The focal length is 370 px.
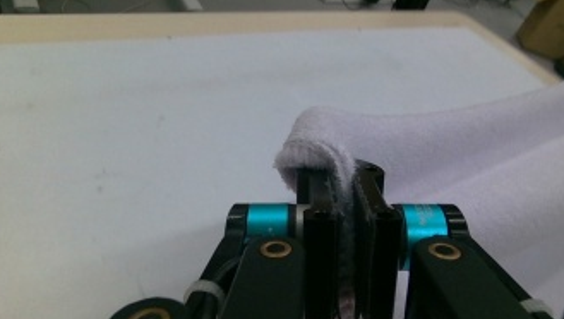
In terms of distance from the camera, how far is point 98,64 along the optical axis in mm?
254

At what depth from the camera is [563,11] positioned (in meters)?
2.158

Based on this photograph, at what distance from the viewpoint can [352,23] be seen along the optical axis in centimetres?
44.7

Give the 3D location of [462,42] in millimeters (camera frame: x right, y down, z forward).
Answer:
(222, -145, 451)

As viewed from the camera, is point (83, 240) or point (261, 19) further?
point (261, 19)

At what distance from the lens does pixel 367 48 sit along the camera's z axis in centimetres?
36.6

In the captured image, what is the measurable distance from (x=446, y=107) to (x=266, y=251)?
0.303 metres

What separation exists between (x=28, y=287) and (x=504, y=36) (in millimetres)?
2837

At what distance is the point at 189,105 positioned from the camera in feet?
0.807

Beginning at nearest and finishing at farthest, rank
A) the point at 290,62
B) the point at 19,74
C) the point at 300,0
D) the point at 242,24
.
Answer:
1. the point at 19,74
2. the point at 290,62
3. the point at 242,24
4. the point at 300,0

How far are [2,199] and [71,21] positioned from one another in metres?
0.194

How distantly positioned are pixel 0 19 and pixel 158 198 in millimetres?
211

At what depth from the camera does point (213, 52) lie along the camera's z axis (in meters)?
0.296

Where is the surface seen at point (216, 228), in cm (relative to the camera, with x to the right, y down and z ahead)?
(-3.2, 3.5, 18.6)

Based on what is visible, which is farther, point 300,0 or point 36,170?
point 300,0

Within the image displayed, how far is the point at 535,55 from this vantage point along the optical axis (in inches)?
92.08

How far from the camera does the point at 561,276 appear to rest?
0.707 ft

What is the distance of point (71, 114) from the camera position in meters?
0.218

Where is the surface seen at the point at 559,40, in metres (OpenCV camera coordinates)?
(1.726, -0.742, 2.236)

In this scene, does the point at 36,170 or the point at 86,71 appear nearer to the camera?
the point at 36,170

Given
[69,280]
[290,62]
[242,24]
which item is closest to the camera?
[69,280]

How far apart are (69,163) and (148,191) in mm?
42

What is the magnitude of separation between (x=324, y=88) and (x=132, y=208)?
0.176 m
